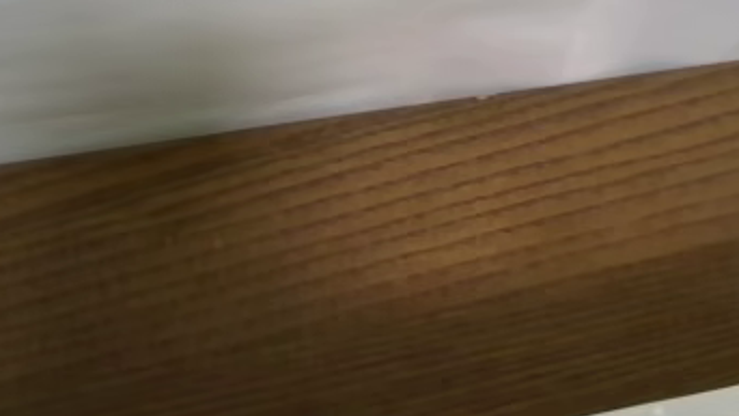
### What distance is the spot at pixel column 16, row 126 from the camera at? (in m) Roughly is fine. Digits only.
0.24

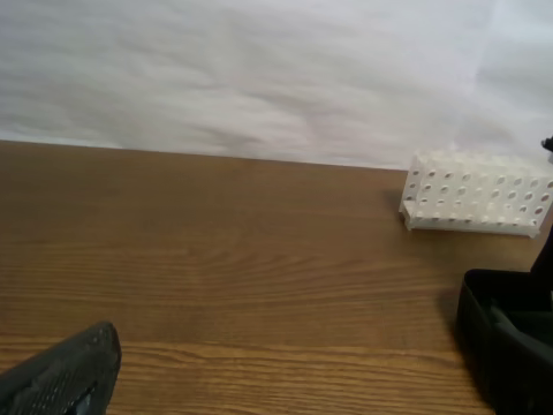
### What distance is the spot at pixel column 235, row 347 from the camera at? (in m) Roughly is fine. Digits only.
0.30

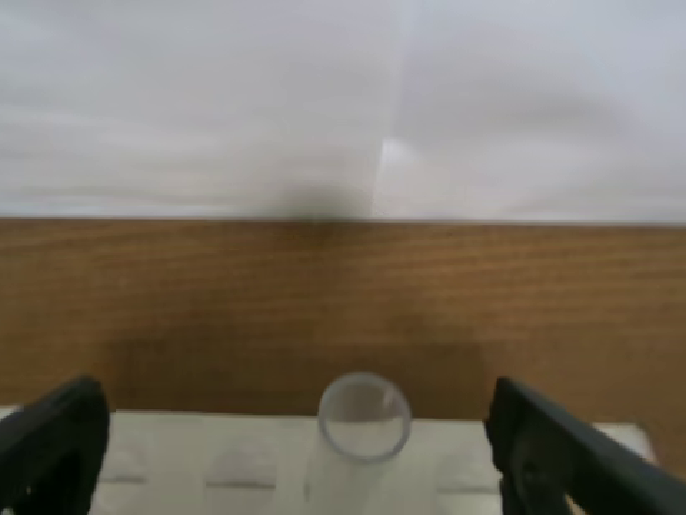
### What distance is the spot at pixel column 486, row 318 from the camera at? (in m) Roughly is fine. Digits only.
0.25

